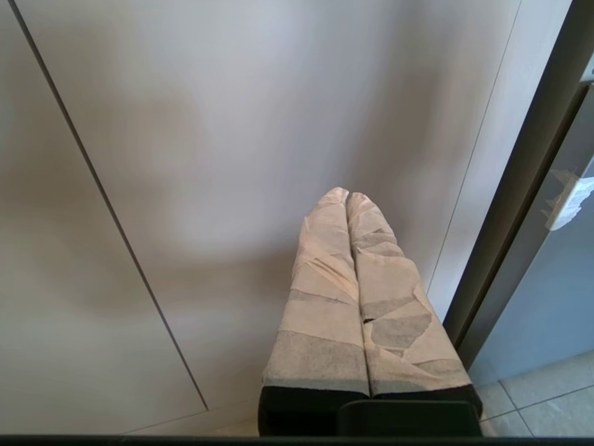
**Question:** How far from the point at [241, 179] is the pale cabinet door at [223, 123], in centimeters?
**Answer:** Just about 7.4 centimeters.

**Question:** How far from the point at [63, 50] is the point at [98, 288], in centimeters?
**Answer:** Just about 29.7 centimeters.

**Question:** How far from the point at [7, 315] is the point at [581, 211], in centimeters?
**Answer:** Just about 76.4 centimeters.

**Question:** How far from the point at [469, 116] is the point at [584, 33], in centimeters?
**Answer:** Just about 15.1 centimeters.

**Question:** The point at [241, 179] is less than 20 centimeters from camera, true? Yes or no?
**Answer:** no

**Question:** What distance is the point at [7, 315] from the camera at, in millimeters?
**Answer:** I'd estimate 502 millimeters.

